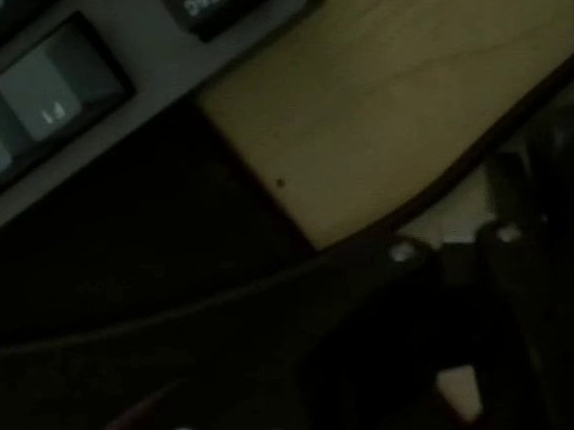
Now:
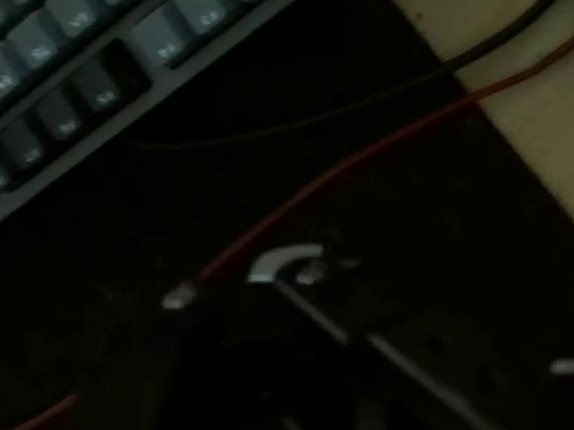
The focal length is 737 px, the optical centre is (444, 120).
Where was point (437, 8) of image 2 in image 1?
[308, 174]
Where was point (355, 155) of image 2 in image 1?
[198, 371]
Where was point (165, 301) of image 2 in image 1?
on the gripper
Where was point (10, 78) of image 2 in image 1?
out of view
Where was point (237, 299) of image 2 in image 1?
on the gripper
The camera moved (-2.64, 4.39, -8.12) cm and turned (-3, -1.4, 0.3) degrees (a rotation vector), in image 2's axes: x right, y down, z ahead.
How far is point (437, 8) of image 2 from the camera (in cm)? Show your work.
Match in image 1: (308, 174)
Lens distortion: small
Corrected for the turn = (308, 174) rotated by (3, 1.4, -0.3) degrees = (327, 136)
Disparity in y = 136 − 8 = 128 px
Pixels from centre = 136 − 120 = 16 px
Depth = (focal length × move down − pixels from centre × move ahead) ÷ disparity = (737 × 4.39 − 16 × (-8.12)) ÷ 128 = (3235.43 − (-129.92)) ÷ 128 = 3365.35 ÷ 128 = 26.3 cm
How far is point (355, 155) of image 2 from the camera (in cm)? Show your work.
Match in image 1: (198, 371)
Lens distortion: small
Corrected for the turn = (198, 371) rotated by (3, 1.4, -0.3) degrees = (223, 328)
Disparity in y = 328 − 155 = 173 px
Pixels from centre = 328 − 120 = 208 px
Depth = (focal length × move down − pixels from centre × move ahead) ÷ disparity = (737 × 4.39 − 208 × (-8.12)) ÷ 173 = (3235.43 − (-1688.96)) ÷ 173 = 4924.39 ÷ 173 = 28.5 cm
